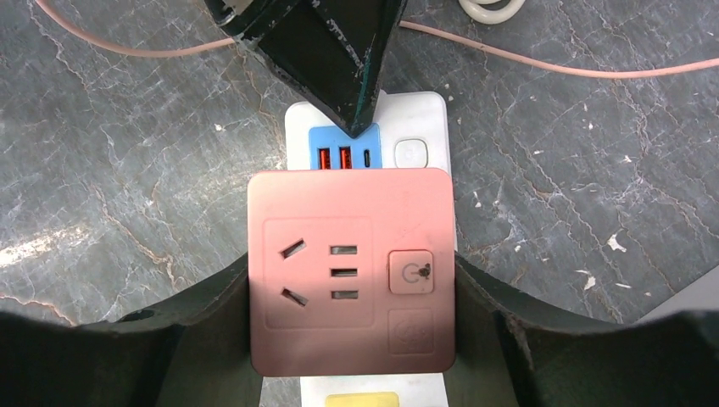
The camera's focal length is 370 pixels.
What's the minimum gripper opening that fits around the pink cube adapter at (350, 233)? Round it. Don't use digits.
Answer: six centimetres
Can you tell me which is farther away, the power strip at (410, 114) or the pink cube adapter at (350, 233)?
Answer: the power strip
